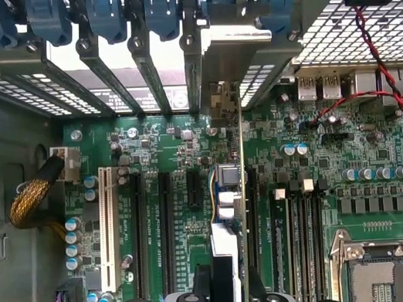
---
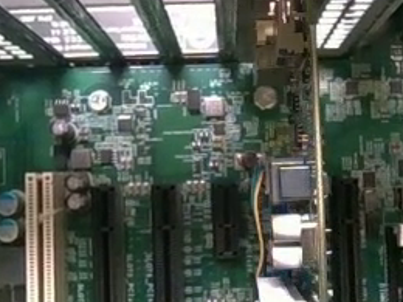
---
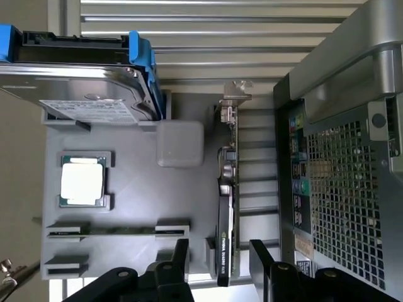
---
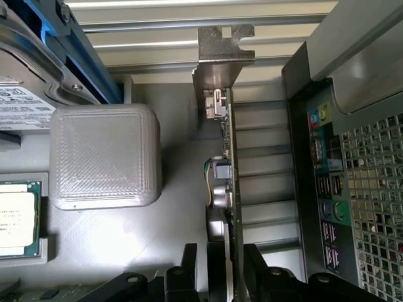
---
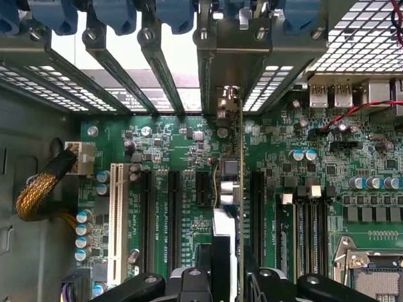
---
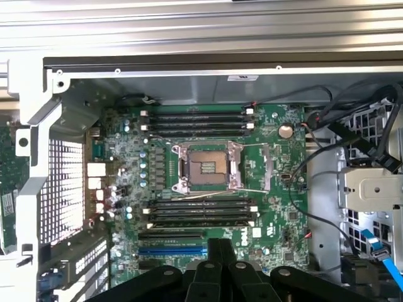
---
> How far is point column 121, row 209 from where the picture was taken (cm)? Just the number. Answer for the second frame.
21.5
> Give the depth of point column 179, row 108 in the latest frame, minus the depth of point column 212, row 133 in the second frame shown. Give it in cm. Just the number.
14.2
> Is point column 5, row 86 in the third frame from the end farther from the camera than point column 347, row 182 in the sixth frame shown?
No.
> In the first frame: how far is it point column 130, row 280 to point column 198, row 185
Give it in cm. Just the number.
8.4
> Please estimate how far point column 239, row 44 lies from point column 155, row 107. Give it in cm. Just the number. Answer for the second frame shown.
4.2
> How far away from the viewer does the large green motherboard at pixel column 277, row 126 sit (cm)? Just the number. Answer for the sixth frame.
35.8
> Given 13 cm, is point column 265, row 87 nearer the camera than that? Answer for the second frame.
No.
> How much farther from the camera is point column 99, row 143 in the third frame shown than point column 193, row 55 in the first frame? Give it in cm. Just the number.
15.6
